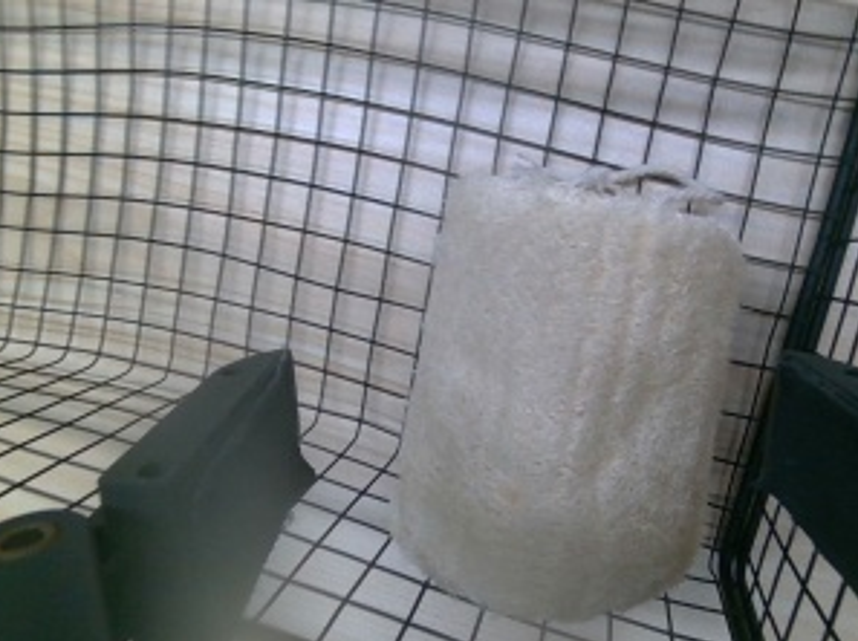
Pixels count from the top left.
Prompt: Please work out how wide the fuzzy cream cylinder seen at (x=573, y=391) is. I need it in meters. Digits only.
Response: 0.057

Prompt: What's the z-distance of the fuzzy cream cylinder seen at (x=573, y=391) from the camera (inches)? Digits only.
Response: 4.2

